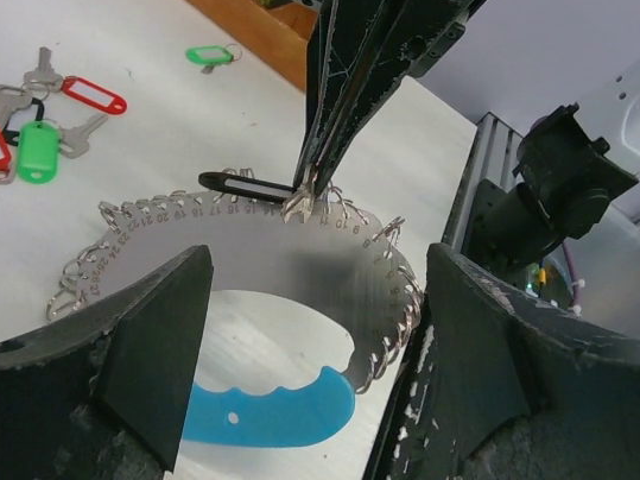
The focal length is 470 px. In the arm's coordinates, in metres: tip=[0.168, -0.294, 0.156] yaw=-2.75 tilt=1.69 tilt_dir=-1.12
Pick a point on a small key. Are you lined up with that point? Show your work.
Small key: at (6, 99)
Going straight down, the gripper lands at: (212, 394)
Error right in the picture ≈ -0.169 m
Error up in the picture ≈ 0.176 m
Picture right, in the arm's axes = (cos(yaw), sin(yaw)) = (cos(-2.75), sin(-2.75)) = (-0.924, -0.382)
Picture up, in the arm's axes = (-sin(yaw), cos(yaw)) = (0.382, -0.924)
Move = error right · picture right + error up · picture up = -0.169 · (-0.924, -0.382) + 0.176 · (0.382, -0.924) = (0.223, -0.098) m
Goal = tip + move = (0.168, -0.294) + (0.223, -0.098) = (0.391, -0.392) m
Distance to move = √(0.223² + (-0.098)²) = 0.244 m
Lined up (within 0.02 m)? 0.244 ≥ 0.02, so no
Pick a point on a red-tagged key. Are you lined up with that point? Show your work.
Red-tagged key: at (83, 90)
Going straight down, the gripper lands at: (212, 394)
Error right in the picture ≈ -0.133 m
Error up in the picture ≈ 0.215 m
Picture right, in the arm's axes = (cos(yaw), sin(yaw)) = (cos(-2.75), sin(-2.75)) = (-0.924, -0.382)
Picture up, in the arm's axes = (-sin(yaw), cos(yaw)) = (0.382, -0.924)
Move = error right · picture right + error up · picture up = -0.133 · (-0.924, -0.382) + 0.215 · (0.382, -0.924) = (0.205, -0.148) m
Goal = tip + move = (0.168, -0.294) + (0.205, -0.148) = (0.373, -0.442) m
Distance to move = √(0.205² + (-0.148)²) = 0.253 m
Lined up (within 0.02 m)? 0.253 ≥ 0.02, so no
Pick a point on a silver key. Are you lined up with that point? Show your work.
Silver key: at (75, 144)
Going straight down, the gripper lands at: (212, 394)
Error right in the picture ≈ -0.117 m
Error up in the picture ≈ 0.159 m
Picture right, in the arm's axes = (cos(yaw), sin(yaw)) = (cos(-2.75), sin(-2.75)) = (-0.924, -0.382)
Picture up, in the arm's axes = (-sin(yaw), cos(yaw)) = (0.382, -0.924)
Move = error right · picture right + error up · picture up = -0.117 · (-0.924, -0.382) + 0.159 · (0.382, -0.924) = (0.169, -0.102) m
Goal = tip + move = (0.168, -0.294) + (0.169, -0.102) = (0.337, -0.396) m
Distance to move = √(0.169² + (-0.102)²) = 0.197 m
Lined up (within 0.02 m)? 0.197 ≥ 0.02, so no
